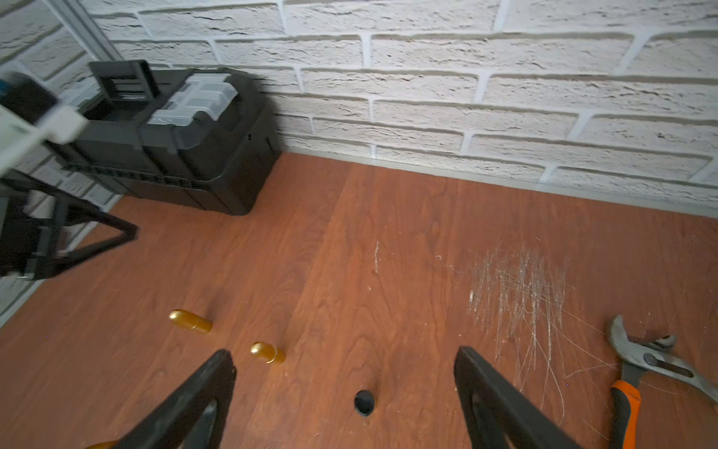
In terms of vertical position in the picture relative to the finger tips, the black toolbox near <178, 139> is further up.
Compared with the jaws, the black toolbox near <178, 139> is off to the left.
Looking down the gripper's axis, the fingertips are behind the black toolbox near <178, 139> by 31 centimeters.
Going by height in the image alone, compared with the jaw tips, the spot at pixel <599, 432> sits lower.
